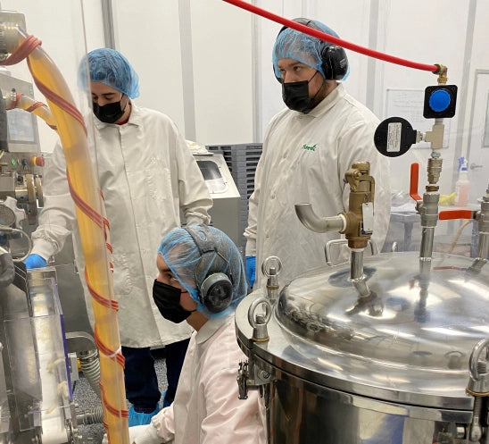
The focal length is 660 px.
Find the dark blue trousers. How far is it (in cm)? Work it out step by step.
Position in the image: (147, 375)
Edges: (130, 402), (185, 339)
Apparent size = sqrt((185 - 130)**2 + (402 - 339)**2) = 84 px
Real size ~ 39.5 cm
Distance = focal length * real size / apparent size = 660 * 39.5 / 84 = 310.4 cm
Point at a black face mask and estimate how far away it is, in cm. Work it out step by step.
Position in the image: (298, 96)
Edges: (290, 82), (308, 112)
Apparent size = sqrt((308 - 290)**2 + (112 - 82)**2) = 35 px
Real size ~ 14.2 cm
Distance = focal length * real size / apparent size = 660 * 14.2 / 35 = 267.8 cm
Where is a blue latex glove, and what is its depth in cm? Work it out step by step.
Position in the image: (251, 269)
Edges: (251, 255), (252, 288)
Apparent size = sqrt((252 - 251)**2 + (288 - 255)**2) = 33 px
Real size ~ 15.8 cm
Distance = focal length * real size / apparent size = 660 * 15.8 / 33 = 316.0 cm
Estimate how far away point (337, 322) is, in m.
1.756
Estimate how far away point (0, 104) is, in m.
1.599
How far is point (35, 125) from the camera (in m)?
1.670
